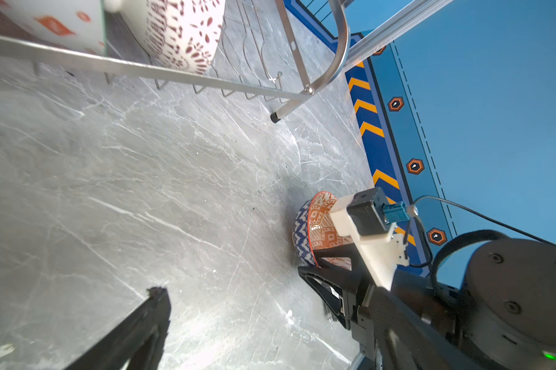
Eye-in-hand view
[request] I need to center on the orange-patterned bowl at (318, 230). Shift left or right?
[reply] I'd say right.
[request] What depth would a depth sensor at the camera report for the orange-patterned bowl at (318, 230) (cm)?
[reply] It's about 30.6 centimetres away.
